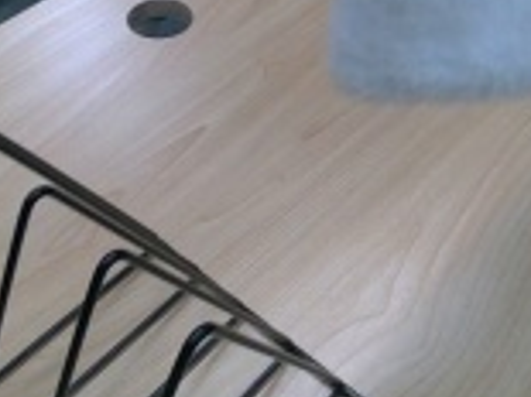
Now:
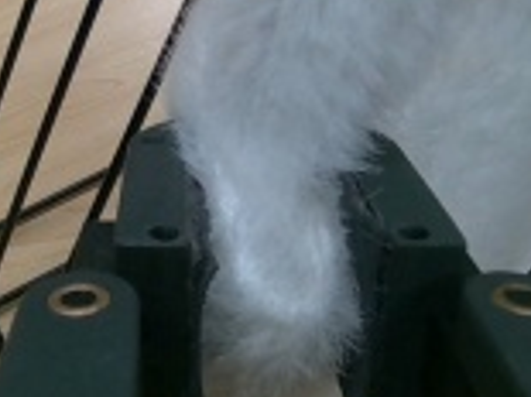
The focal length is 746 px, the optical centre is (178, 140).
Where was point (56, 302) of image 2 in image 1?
on the gripper
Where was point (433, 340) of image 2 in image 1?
on the gripper
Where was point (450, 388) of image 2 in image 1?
on the gripper
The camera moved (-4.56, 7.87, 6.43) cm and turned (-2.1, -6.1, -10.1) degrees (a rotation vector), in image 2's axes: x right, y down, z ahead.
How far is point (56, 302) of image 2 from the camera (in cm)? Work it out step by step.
In image 1: it moves with the camera, so can't triangulate
Estimated depth ≈ 6.9 cm
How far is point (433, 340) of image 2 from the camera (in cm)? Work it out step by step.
In image 1: it moves with the camera, so can't triangulate
Estimated depth ≈ 7.4 cm
